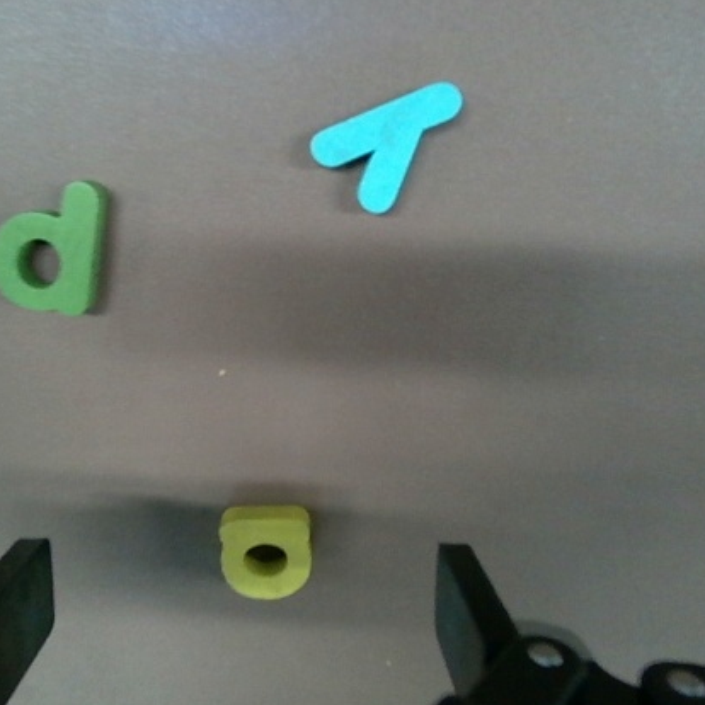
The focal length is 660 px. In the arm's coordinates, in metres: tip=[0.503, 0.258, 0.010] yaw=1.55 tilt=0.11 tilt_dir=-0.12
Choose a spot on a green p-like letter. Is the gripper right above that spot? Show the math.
Green p-like letter: pixel (72, 232)
Spot straight below the gripper: (253, 535)
Gap right in the image ≈ -0.040 m
Gap up in the image ≈ 0.080 m
Image right, in the arm's axes = (cos(yaw), sin(yaw)) = (cos(1.55), sin(1.55)) = (0.021, 1.000)
Image up, in the arm's axes = (-sin(yaw), cos(yaw)) = (-1.000, 0.021)
Move = gap right × image right + gap up × image up = -0.040 × (0.021, 1.000) + 0.080 × (-1.000, 0.021) = (-0.081, -0.038) m
Goal = tip + move = (0.503, 0.258) + (-0.081, -0.038) = (0.422, 0.220) m
Distance to move = √((-0.081)² + (-0.038)²) = 0.089 m
Lined up (within 0.02 m)? 0.089 ≥ 0.02, so no
